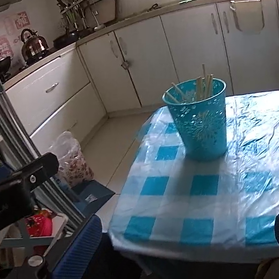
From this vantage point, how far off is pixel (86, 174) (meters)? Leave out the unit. 1.300
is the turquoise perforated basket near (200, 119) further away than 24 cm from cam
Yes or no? Yes
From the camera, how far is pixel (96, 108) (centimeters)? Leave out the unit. 185.3
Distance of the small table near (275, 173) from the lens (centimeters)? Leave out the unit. 35.9
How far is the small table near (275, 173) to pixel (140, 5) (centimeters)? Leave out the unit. 191.8
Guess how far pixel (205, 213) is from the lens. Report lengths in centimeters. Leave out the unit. 35.7
